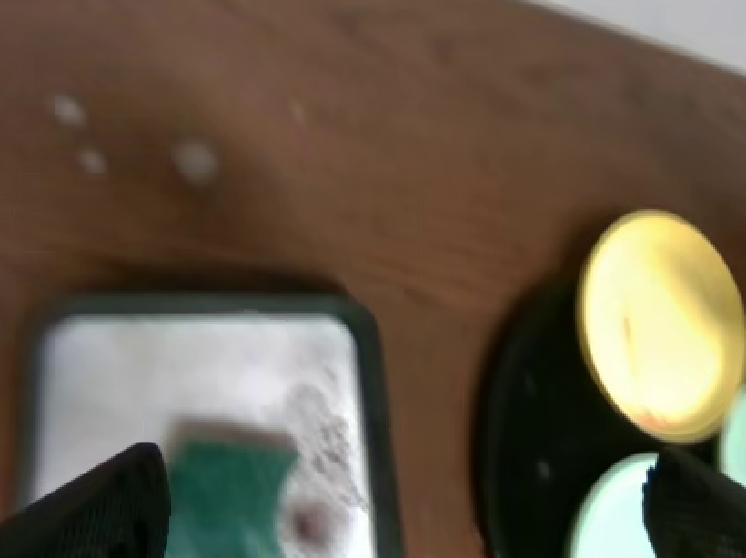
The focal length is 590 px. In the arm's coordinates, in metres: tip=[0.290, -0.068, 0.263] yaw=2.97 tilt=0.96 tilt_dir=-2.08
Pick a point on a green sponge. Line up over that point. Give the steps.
Green sponge: at (224, 555)
Where the gripper would land: (191, 513)
Error right in the picture ~ 0.020 m
Error up in the picture ~ -0.019 m
Picture right, in the arm's axes = (cos(yaw), sin(yaw)) = (cos(2.97), sin(2.97)) = (-0.985, 0.171)
Picture up, in the arm's axes = (-sin(yaw), cos(yaw)) = (-0.171, -0.985)
Move = error right * picture right + error up * picture up = 0.020 * (-0.985, 0.171) + (-0.019) * (-0.171, -0.985) = (-0.016, 0.022) m
Goal = tip + move = (0.290, -0.068) + (-0.016, 0.022) = (0.274, -0.046) m
Distance to move = sqrt((-0.016)**2 + 0.022**2) = 0.027 m
Lined up before moving (within 0.02 m)? 0.027 >= 0.02, so no
